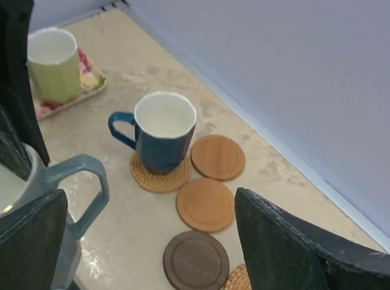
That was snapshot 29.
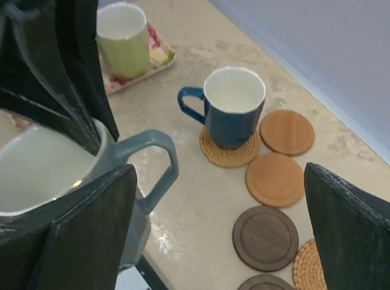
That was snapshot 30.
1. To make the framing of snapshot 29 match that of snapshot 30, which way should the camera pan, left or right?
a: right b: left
b: left
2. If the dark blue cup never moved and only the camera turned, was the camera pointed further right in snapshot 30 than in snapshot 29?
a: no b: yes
a: no
